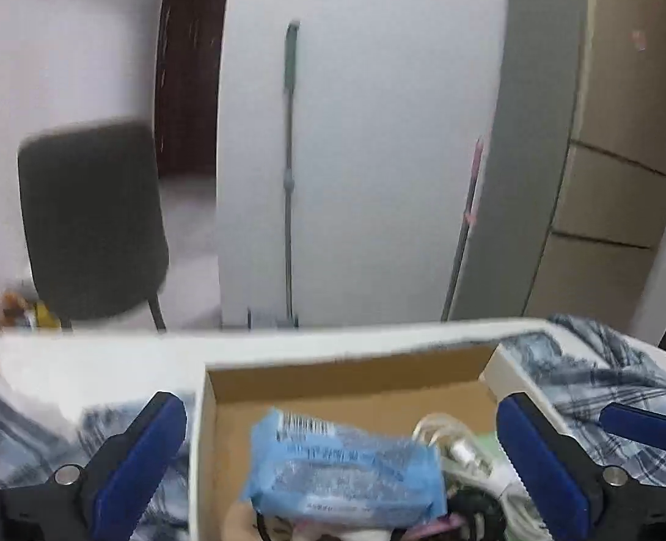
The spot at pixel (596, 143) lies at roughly 761mm from the camera.
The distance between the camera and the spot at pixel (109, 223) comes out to 806mm.
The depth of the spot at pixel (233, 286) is 1430mm.
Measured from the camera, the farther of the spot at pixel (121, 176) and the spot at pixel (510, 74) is the spot at pixel (510, 74).
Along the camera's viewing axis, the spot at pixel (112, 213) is 801mm out.
